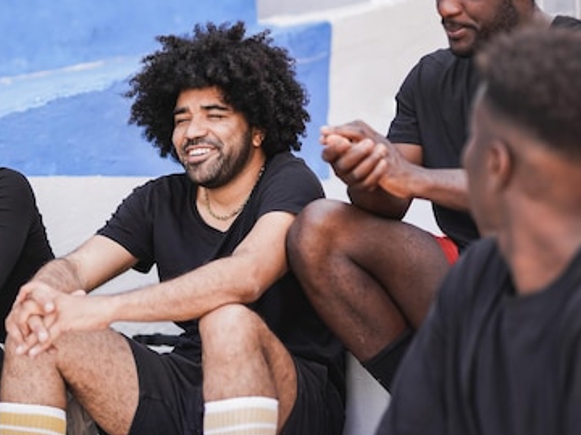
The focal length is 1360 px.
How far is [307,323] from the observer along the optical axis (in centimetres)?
360

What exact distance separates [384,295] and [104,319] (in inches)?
26.3

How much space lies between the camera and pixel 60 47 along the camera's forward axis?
561cm

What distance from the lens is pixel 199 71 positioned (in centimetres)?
376

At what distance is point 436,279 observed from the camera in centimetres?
316

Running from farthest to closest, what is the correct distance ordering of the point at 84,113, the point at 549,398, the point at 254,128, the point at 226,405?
the point at 84,113 > the point at 254,128 > the point at 226,405 > the point at 549,398

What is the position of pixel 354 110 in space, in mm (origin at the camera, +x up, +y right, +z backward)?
(453, 268, -5755)

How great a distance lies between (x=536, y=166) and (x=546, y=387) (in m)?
0.31

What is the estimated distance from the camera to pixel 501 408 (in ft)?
6.53

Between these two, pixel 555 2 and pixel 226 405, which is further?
pixel 555 2

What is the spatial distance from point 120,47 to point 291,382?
9.07 feet

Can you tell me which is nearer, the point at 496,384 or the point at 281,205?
the point at 496,384

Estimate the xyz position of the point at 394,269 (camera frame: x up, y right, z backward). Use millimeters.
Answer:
(-123, 243, -3191)

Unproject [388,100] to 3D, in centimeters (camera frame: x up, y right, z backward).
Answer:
(49, 41, -570)

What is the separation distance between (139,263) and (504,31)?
3.84 feet

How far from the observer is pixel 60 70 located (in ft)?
18.4

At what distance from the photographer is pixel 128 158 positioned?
5.45m

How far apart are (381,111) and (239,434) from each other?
285cm

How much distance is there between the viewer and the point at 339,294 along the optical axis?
10.5 ft

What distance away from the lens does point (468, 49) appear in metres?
3.48

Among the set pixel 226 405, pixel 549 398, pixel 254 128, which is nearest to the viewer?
pixel 549 398

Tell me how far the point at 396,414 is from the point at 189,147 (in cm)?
165

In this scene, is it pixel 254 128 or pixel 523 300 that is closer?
pixel 523 300
